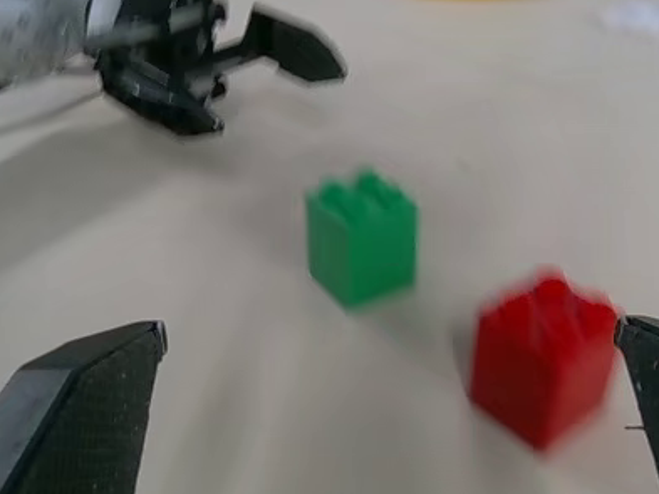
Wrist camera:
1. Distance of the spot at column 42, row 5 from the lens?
13.9 inches
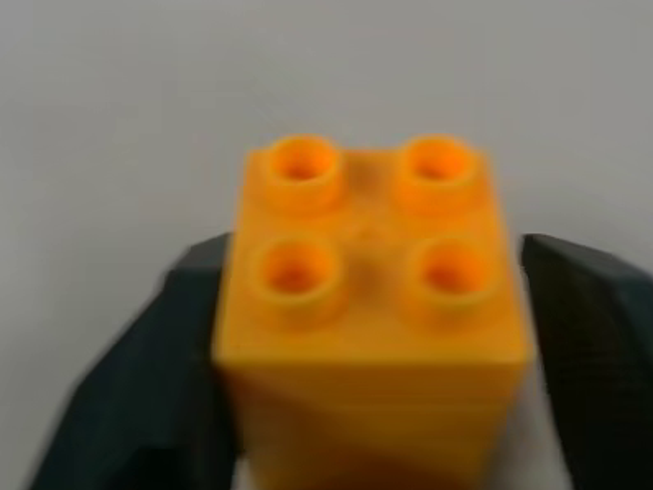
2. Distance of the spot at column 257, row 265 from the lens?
2.9 inches
